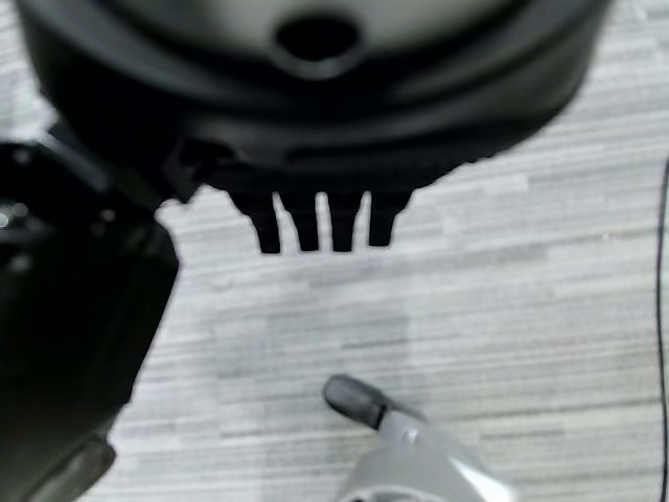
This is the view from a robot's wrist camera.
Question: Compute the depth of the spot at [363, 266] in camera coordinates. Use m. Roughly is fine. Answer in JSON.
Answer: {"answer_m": 0.63}

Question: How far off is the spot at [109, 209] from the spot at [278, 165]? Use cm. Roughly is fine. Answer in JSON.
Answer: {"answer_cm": 5}

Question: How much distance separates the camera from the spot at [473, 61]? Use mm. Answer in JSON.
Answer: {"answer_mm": 47}

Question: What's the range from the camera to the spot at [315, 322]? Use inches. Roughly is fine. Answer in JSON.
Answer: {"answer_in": 24}

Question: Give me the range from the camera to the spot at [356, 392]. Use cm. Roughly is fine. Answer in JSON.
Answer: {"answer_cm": 51}

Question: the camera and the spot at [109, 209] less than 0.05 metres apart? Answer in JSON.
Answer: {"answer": false}

